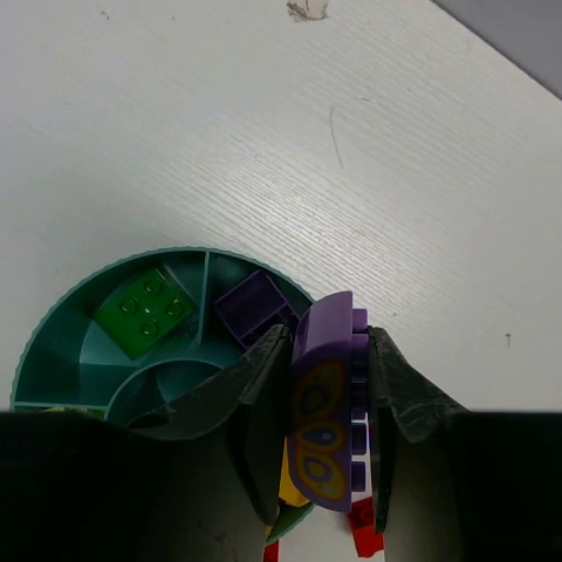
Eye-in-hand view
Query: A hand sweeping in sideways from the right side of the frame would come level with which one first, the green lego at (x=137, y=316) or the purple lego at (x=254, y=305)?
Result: The purple lego.
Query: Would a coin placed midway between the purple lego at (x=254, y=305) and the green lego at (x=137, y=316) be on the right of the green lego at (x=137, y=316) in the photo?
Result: Yes.
